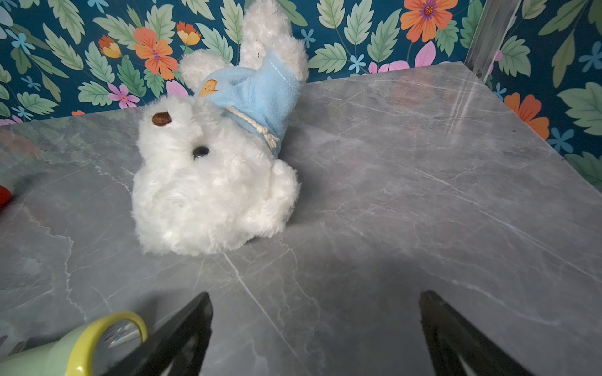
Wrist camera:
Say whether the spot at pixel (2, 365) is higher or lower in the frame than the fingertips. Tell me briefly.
In the frame, the spot at pixel (2, 365) appears lower than the fingertips.
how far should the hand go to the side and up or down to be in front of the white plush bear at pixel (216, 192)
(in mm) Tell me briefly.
66 mm left and 17 mm up in the gripper frame.
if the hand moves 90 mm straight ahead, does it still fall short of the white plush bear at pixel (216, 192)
No
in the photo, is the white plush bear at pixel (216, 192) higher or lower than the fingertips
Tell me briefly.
The white plush bear at pixel (216, 192) is higher in the photo.
